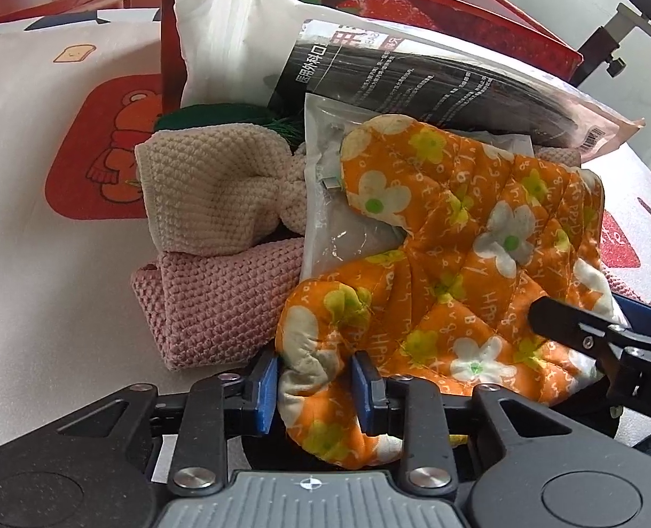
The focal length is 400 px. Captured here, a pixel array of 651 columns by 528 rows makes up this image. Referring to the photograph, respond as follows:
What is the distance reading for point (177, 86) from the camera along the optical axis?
0.230m

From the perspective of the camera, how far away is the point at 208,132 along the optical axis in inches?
6.28

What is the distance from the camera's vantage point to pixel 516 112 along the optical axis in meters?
0.198

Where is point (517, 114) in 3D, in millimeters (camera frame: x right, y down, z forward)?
(112, -86, 201)

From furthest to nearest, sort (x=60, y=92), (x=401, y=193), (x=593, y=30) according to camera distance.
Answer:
(x=593, y=30) > (x=60, y=92) > (x=401, y=193)

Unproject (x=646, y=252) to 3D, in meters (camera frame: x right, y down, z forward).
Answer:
(0.348, -0.013, 0.328)

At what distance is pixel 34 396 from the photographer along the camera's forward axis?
0.138 meters

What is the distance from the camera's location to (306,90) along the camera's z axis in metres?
0.183

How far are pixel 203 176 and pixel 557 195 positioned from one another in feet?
0.587

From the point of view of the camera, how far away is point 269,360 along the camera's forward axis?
0.131 m

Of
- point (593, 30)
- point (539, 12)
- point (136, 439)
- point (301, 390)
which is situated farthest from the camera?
point (539, 12)

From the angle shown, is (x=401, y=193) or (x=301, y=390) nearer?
(x=301, y=390)

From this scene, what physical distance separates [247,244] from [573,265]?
177 mm

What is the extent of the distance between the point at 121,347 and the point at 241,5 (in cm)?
15.5

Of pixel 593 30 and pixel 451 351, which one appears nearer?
pixel 451 351

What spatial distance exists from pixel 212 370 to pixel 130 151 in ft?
0.548

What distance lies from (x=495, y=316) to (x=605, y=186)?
0.351 metres

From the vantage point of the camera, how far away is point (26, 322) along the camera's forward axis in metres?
0.157

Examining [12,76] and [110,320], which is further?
[12,76]

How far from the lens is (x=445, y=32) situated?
0.730ft

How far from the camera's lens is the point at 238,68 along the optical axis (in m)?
0.169

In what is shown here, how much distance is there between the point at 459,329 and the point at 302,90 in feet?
0.442

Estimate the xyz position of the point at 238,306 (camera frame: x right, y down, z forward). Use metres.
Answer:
(-0.037, 0.018, 0.166)
